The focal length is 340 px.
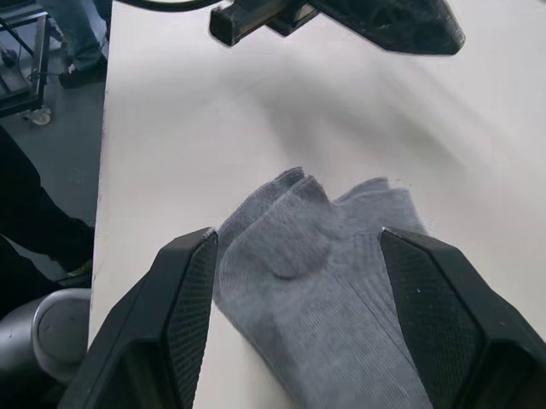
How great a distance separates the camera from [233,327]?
0.159 metres

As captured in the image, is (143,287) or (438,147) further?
(438,147)

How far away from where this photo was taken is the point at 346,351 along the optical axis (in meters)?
0.141

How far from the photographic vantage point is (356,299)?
151 mm

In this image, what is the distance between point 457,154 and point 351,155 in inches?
2.68

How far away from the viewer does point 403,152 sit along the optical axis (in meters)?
0.220

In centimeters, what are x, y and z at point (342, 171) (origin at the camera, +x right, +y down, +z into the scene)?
(4.4, -2.0, 21.3)

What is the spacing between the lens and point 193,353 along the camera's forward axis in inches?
2.85

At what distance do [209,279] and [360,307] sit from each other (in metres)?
0.086

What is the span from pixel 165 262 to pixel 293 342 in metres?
0.094

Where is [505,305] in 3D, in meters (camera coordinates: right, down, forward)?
(0.044, 0.019, 0.063)

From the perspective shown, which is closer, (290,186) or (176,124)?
(290,186)

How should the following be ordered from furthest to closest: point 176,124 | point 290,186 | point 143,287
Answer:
point 176,124 → point 290,186 → point 143,287

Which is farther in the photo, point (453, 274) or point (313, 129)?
point (313, 129)

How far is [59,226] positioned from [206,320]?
0.929 meters

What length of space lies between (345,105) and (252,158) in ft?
0.283

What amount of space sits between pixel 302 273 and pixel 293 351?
3.5 centimetres

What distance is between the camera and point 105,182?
9.55 inches

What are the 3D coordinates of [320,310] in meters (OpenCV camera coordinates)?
(0.022, 0.049, 0.152)

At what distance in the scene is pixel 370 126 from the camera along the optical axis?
0.786 feet

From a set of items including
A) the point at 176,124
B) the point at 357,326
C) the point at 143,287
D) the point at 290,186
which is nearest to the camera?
the point at 143,287

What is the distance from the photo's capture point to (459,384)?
0.209 feet

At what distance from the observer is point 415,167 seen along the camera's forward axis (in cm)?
21.1
